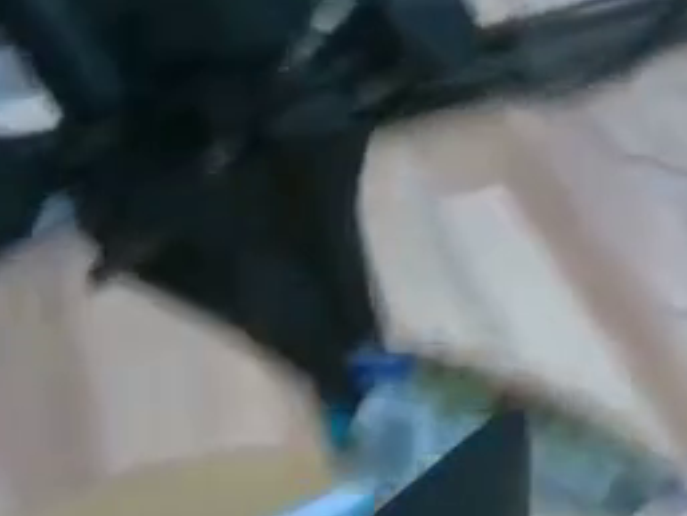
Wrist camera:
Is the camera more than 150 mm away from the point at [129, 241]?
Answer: Yes
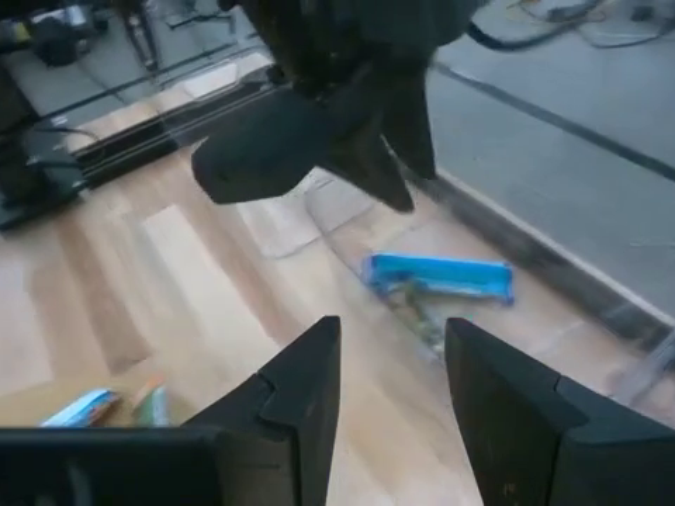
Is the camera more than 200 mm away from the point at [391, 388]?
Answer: Yes
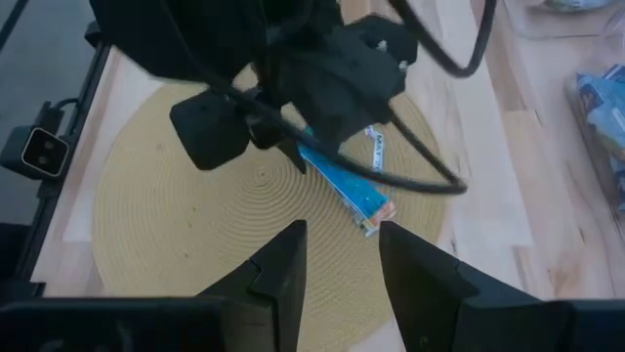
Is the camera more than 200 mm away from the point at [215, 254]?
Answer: Yes
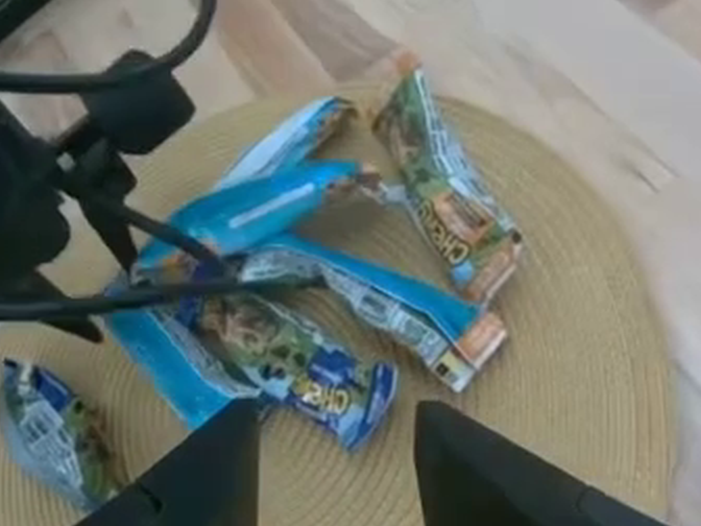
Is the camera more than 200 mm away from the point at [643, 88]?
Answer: Yes
